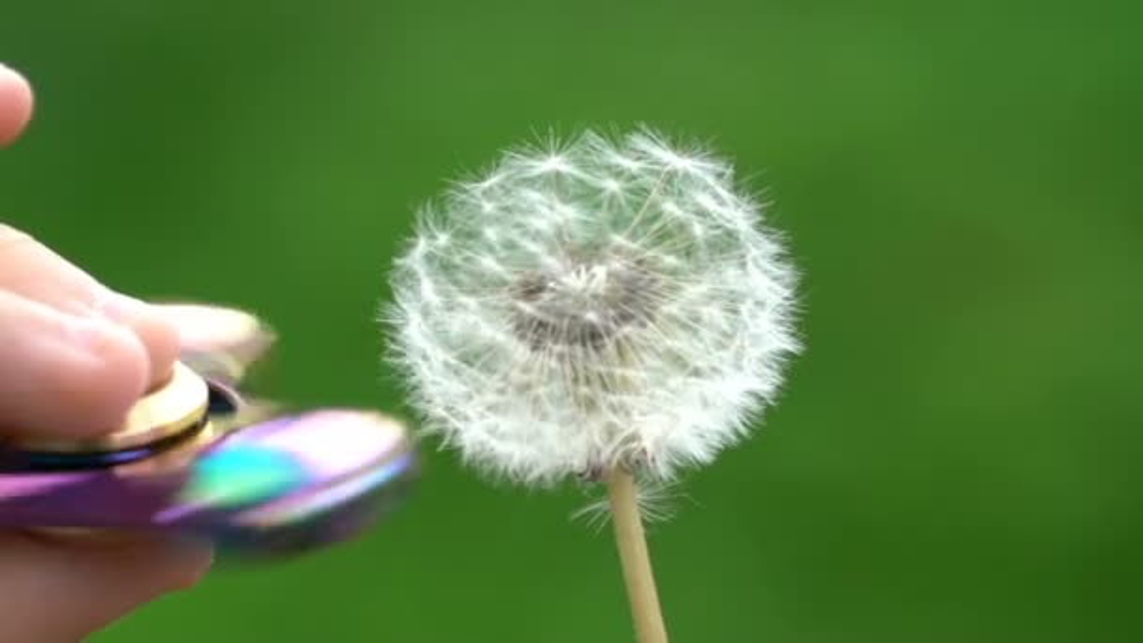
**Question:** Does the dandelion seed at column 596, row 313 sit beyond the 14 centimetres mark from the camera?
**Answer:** yes

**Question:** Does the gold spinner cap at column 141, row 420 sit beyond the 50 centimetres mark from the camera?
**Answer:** no

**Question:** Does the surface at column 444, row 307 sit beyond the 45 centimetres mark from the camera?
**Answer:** no

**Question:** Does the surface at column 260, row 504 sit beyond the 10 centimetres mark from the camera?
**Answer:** yes

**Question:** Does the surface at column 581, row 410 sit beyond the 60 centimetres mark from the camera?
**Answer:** no

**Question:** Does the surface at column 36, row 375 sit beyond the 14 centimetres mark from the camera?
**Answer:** yes

